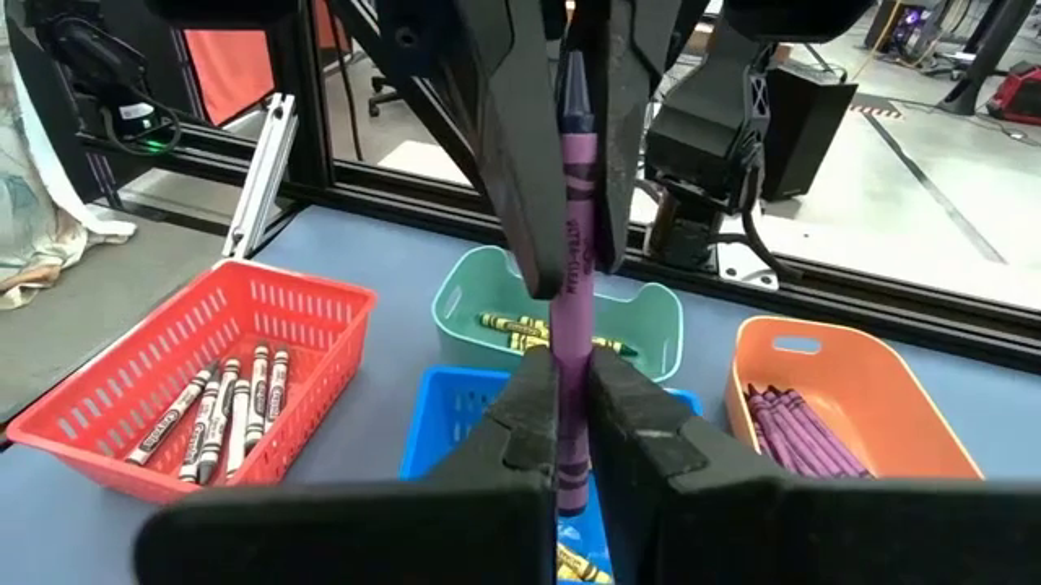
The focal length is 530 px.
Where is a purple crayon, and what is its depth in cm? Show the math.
Location: (573, 303)
Edges: (567, 515), (577, 52)
Apparent size = √((577 − 567)² + (515 − 52)²) = 463 px
Real size ≈ 9.1 cm
Depth = focal length × real size ÷ apparent size = 530 × 9.1 ÷ 463 = 10.4 cm
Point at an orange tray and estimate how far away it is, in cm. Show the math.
Location: (825, 359)
Edges: (850, 447), (875, 336)
Apparent size = √((875 − 850)² + (447 − 336)²) = 114 px
Real size ≈ 7.4 cm
Depth = focal length × real size ÷ apparent size = 530 × 7.4 ÷ 114 = 34.4 cm
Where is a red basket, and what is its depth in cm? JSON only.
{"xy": [251, 303], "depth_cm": 35.9}
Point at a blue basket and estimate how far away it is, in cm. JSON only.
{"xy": [461, 390], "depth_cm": 29.2}
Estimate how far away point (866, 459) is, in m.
0.329
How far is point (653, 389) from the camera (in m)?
0.084
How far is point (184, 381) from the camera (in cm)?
32.3
